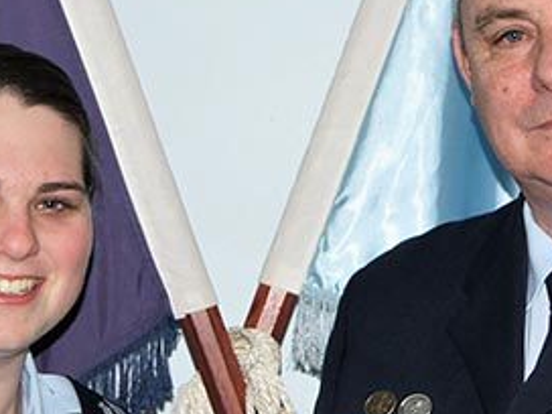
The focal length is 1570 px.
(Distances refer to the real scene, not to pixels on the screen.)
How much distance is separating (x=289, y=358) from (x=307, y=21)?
663 mm

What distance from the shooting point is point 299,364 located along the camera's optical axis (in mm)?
2811

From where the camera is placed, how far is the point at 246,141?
3.11 m

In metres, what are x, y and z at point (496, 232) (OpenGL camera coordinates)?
(0.30, -0.03, -2.15)

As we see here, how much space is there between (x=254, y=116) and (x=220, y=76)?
0.11 m

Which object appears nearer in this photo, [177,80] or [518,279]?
[518,279]

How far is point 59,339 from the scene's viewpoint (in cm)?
276

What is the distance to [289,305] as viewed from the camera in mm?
2784

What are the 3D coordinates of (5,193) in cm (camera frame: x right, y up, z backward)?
(-35, 2, -206)

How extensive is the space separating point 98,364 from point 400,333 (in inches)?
32.1

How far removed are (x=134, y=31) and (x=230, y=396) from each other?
0.81 m

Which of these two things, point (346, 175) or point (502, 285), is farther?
point (346, 175)

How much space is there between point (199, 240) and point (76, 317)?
41cm

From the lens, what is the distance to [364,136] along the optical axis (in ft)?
9.21

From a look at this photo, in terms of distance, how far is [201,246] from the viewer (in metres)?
3.10

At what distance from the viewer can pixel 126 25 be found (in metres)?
3.12

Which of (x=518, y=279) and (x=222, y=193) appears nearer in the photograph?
(x=518, y=279)

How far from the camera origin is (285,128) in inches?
122

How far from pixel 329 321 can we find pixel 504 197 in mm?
379

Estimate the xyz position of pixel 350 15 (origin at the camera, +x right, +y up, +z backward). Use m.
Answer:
(0.15, 0.37, -3.10)

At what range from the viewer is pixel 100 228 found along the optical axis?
109 inches
